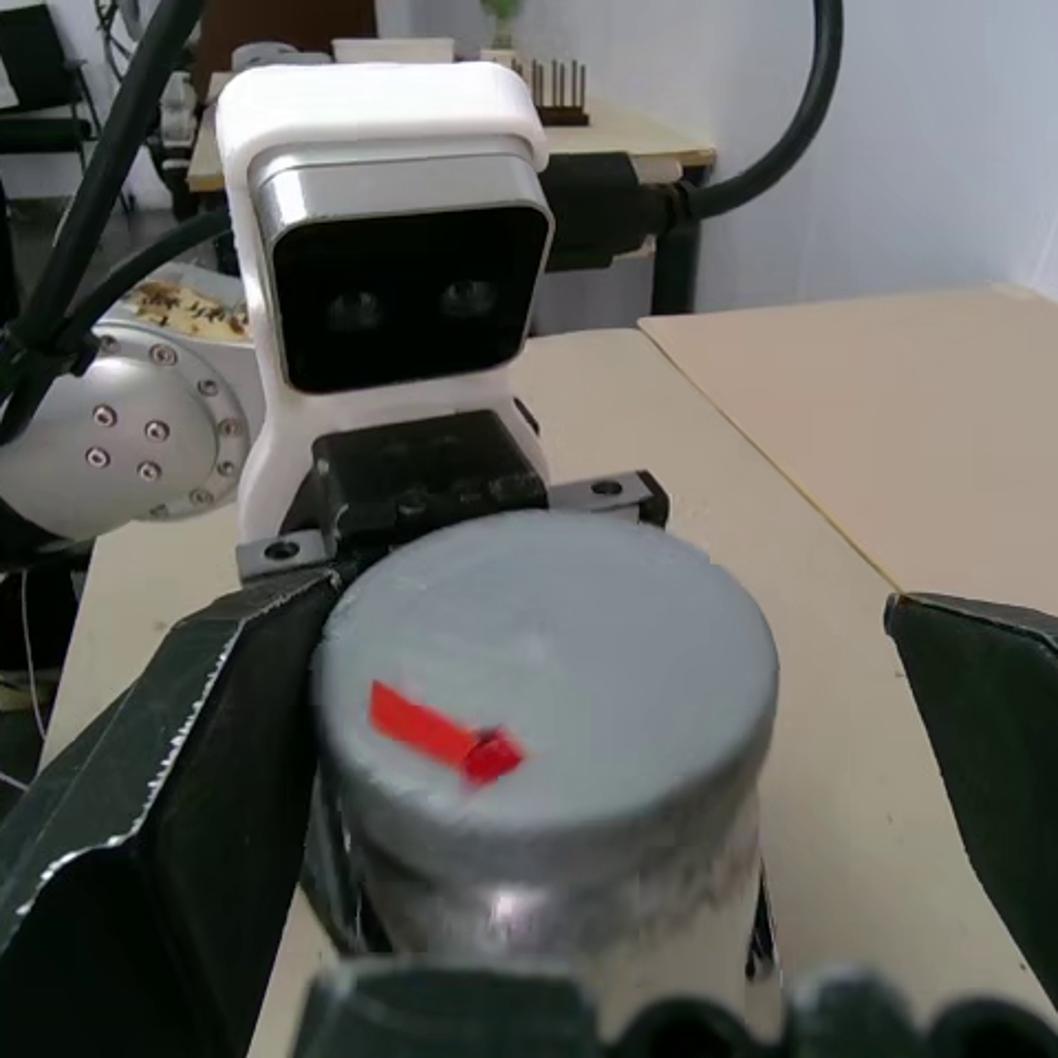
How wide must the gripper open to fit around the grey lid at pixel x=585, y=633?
1.7 inches
